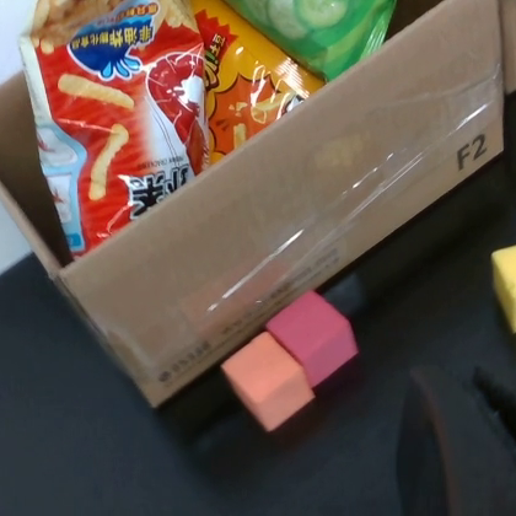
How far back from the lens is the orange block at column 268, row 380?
Roughly 44.2 centimetres
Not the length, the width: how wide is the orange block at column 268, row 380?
Roughly 4.1 centimetres
